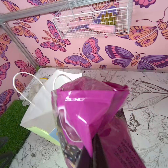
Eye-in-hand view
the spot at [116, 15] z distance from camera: 375 millimeters
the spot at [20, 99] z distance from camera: 816 millimeters
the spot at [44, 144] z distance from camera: 583 millimeters
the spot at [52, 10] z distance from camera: 541 millimeters
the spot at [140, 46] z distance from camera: 566 millimeters
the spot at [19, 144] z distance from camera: 612 millimeters
